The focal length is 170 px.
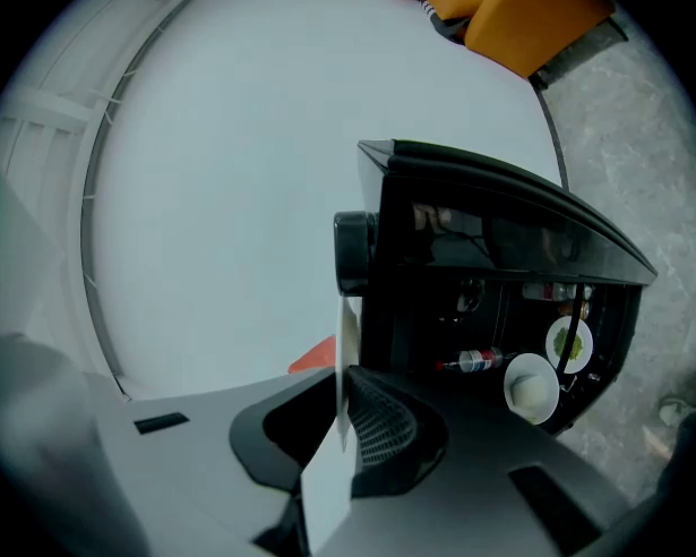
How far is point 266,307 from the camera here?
1.556 ft

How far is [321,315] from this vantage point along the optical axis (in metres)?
0.475

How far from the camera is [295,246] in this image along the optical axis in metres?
0.444

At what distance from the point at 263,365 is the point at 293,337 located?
170 mm

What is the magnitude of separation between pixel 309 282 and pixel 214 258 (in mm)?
320

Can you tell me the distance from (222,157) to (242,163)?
0.090 meters

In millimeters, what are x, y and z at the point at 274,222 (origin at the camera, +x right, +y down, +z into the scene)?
(-200, -154, 433)

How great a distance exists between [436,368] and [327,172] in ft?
1.943

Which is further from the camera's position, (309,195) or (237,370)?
(237,370)

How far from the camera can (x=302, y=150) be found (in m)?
0.398

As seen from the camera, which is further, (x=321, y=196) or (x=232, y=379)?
(x=232, y=379)

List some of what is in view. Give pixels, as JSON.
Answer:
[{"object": "red slice", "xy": [317, 356]}, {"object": "plate", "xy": [348, 335]}, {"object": "bowl", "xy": [532, 390]}]

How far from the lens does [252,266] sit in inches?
17.88

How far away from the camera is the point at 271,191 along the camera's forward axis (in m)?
0.418

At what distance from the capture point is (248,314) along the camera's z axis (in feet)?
1.573

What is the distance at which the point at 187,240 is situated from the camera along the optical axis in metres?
0.443

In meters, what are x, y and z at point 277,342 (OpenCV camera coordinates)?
(-0.219, 0.200, 0.492)
